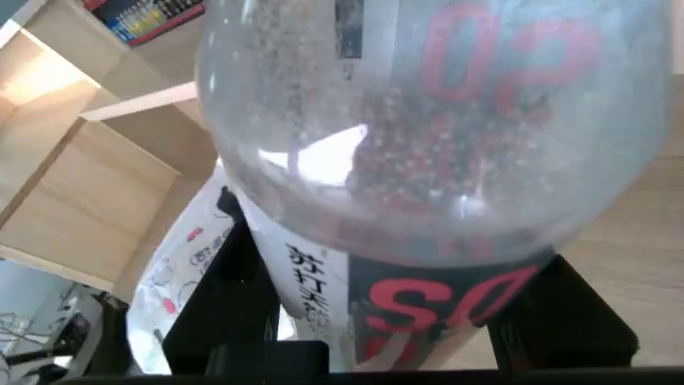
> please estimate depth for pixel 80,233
Around 31 inches.
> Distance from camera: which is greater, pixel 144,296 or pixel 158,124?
Pixel 158,124.
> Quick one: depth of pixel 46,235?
Around 29 inches.
